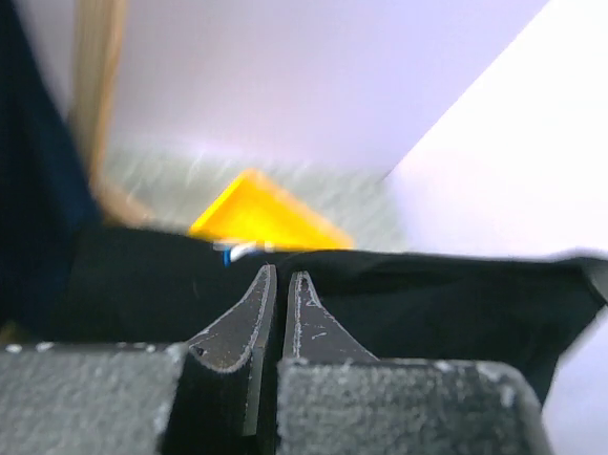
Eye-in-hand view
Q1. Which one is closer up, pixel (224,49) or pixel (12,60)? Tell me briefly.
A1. Closer: pixel (12,60)

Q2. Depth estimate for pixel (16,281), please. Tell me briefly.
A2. Close to 45.8 cm.

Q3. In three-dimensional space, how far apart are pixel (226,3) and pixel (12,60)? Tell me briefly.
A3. approx 30.3 cm

